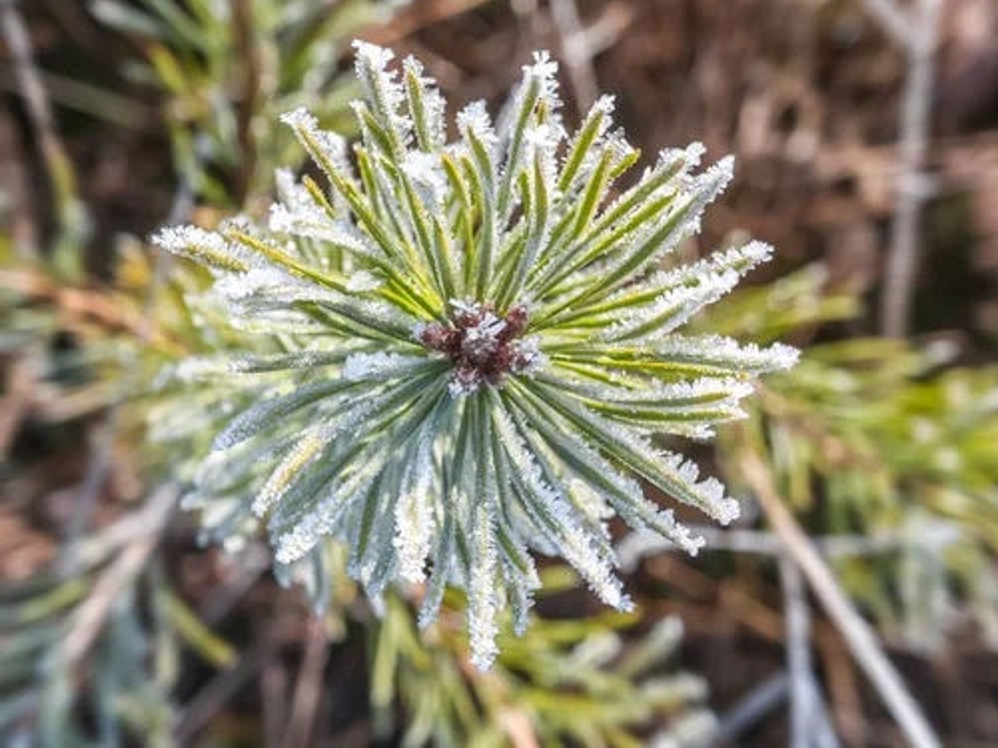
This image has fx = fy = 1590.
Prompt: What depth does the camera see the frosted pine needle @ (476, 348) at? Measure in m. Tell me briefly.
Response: The frosted pine needle @ (476, 348) has a depth from the camera of 0.193 metres.

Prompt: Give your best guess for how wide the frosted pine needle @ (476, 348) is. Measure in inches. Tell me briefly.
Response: From the image, the width of the frosted pine needle @ (476, 348) is estimated at 3.0 inches.

